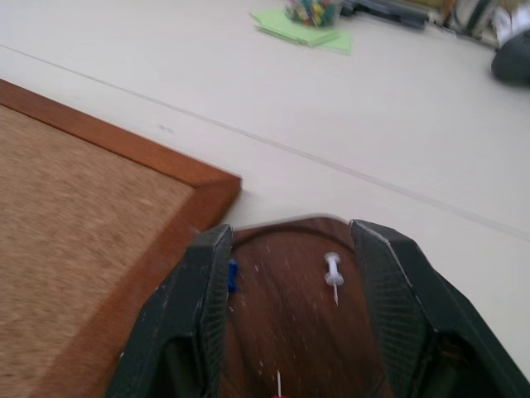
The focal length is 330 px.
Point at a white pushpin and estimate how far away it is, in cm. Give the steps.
Pixel: (333, 271)
Opposite edges: (329, 252), (338, 302)
Span in pixels = √((338 - 329)² + (302 - 252)²) = 51 px
Real span ≈ 2.7 cm
Depth = focal length · real span / span in pixels = 330 · 2.7 / 51 = 17.5 cm
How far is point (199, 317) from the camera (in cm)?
6.2
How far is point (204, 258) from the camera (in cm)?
7.6
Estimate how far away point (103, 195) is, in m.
0.181
